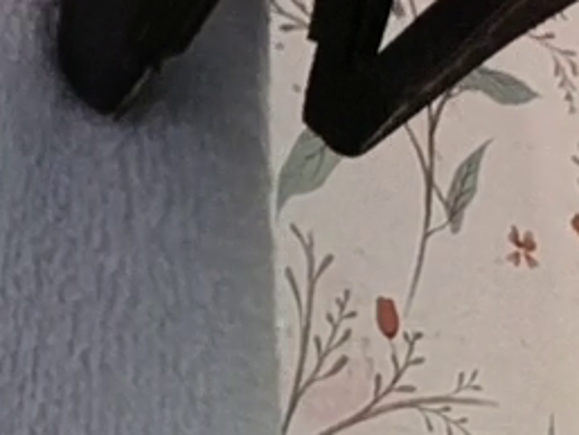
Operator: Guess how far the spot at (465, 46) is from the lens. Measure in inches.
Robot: About 4.5 inches.
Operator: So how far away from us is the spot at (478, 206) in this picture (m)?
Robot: I'd say 0.174 meters.
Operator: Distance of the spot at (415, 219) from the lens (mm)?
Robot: Roughly 164 millimeters.
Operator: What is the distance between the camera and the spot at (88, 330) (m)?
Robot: It's about 0.090 meters away.
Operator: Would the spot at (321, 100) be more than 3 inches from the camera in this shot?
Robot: yes
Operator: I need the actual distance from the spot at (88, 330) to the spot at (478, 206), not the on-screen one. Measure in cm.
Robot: Roughly 10.9 centimeters in a straight line.
